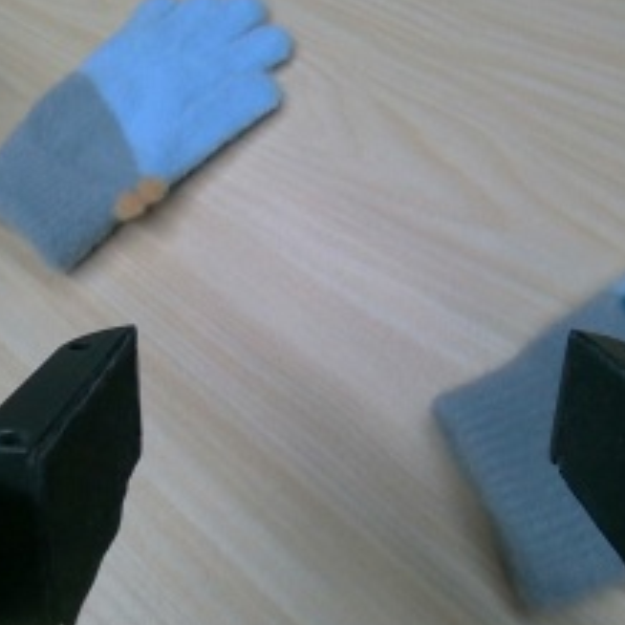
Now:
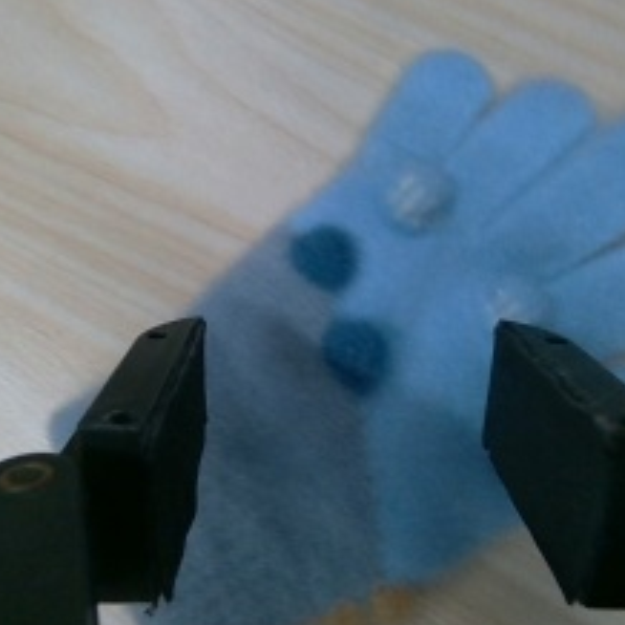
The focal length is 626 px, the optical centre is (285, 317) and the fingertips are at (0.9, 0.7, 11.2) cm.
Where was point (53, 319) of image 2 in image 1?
[417, 341]
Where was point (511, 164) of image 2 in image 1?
out of view
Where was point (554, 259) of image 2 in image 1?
out of view
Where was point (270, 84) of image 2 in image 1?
[580, 204]
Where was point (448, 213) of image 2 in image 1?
out of view
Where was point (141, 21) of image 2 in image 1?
[484, 156]
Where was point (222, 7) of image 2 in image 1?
[543, 153]
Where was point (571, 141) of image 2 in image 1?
out of view
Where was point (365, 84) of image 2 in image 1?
out of view
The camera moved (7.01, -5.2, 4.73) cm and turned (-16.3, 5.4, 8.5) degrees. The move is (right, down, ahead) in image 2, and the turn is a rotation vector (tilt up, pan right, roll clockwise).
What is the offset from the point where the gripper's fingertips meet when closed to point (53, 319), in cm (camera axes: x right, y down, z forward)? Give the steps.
Match in image 1: (417, 341)
Lens distortion: small
With the camera's turn undone = (417, 341) rotated by (16.3, -5.4, -8.5) degrees = (348, 145)
Disparity in x = 348 - 53 = 295 px
Pixels from centre = 348 - 285 = 63 px
Depth = (focal length × move right - pixels from centre × move ahead) / disparity = (626 × 7.01 - 63 × 4.73) / 295 = (4388.26 - 297.99) / 295 = 4090.27 / 295 = 13.9 cm
Right of the camera = (x - centre x) × depth / focal length = (53 - 285) × 13.9 / 626 = -5.2 cm
Down from the camera = (y - centre y) × depth / focal length = (319 - 317) × 13.9 / 626 = 0.0 cm
Offset = (right, down, depth) - fingertips = (-5.2, 0.0, 13.9) - (0.9, 0.7, 11.2) = (-6.1, -0.7, 2.7) cm
Between the fingers? no
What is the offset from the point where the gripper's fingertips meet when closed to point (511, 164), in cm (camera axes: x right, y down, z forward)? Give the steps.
Match in image 1: out of view, so can't triangulate
Depth by eye ≈ 12.5 cm
Right of the camera = (x - centre x) × depth / focal length = (511 - 285) × 12.5 / 626 = 4.5 cm
Down from the camera = (y - centre y) × depth / focal length = (164 - 317) × 12.5 / 626 = -3.1 cm
Offset = (right, down, depth) - fingertips = (4.5, -3.1, 12.5) - (0.9, 0.7, 11.2) = (3.6, -3.8, 1.3) cm
Between the fingers? no
